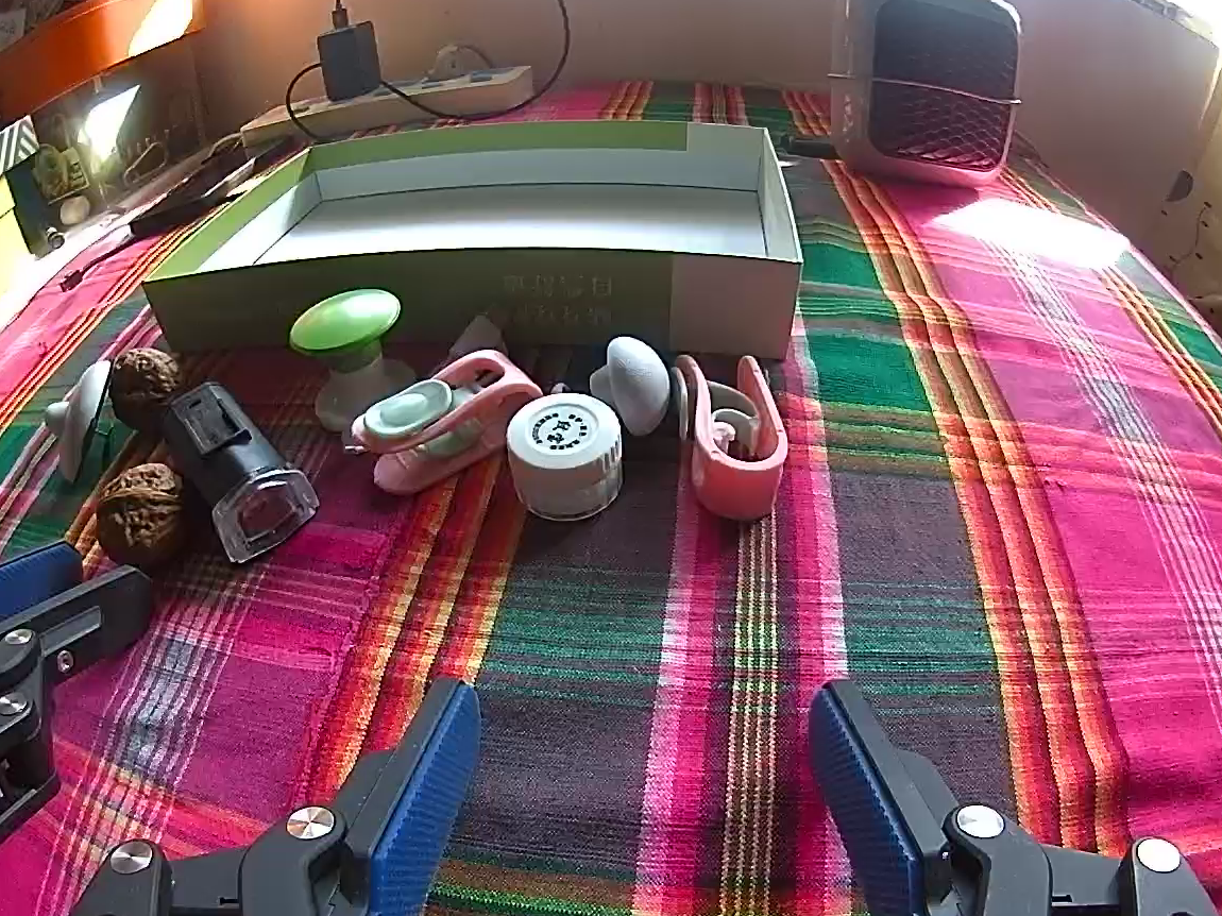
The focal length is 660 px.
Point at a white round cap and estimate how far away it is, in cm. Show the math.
Pixel: (563, 441)
Edge pixels: (564, 393), (564, 520)
Size in pixels = 520 - 393 = 127 px
Actual size ≈ 3.1 cm
Distance = focal length * actual size / size in pixels = 660 * 3.1 / 127 = 16.1 cm
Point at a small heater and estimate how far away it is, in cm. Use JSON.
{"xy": [929, 52], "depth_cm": 26.0}
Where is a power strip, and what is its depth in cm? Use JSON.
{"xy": [486, 90], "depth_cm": 40.8}
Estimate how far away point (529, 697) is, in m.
0.13
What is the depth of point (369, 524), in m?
0.16
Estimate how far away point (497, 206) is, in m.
0.28
